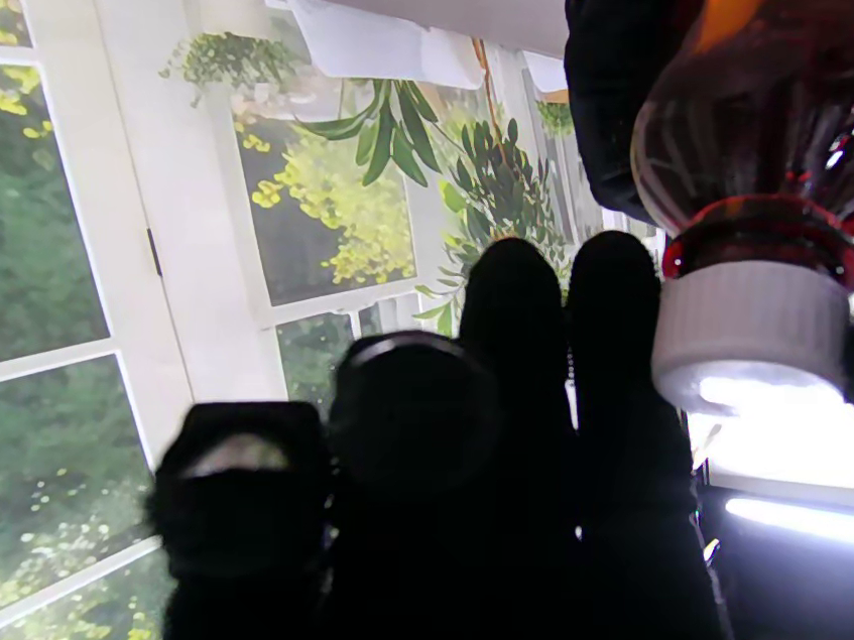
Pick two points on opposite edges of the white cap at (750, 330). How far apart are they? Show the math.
Real span ≈ 2.2 cm
Edges: (744, 406), (757, 261)
Span in the image = √((757 − 744)² + (406 − 261)²) = 146 px
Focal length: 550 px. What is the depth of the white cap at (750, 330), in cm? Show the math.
Distance from the camera = focal length × real span ÷ span in the image = 550 × 2.2 ÷ 146 = 8.3 cm
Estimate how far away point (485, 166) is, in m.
0.776
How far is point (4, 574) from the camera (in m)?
0.393
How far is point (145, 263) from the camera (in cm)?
44.2
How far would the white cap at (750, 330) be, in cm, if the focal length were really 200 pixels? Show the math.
Distance from the camera = focal length × real span ÷ span in the image = 200 × 2.2 ÷ 146 = 3.0 cm
